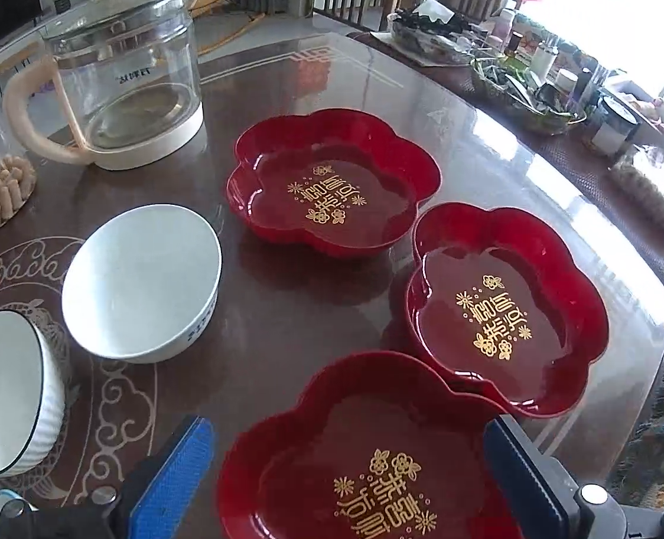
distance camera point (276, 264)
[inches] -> 11.0 in.
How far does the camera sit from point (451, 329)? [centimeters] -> 25.3 cm.
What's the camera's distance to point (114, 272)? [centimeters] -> 22.8 cm.
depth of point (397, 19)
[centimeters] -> 67.8 cm.
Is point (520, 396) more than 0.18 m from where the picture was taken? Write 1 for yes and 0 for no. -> 1
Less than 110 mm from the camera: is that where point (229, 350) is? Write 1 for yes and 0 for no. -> 0
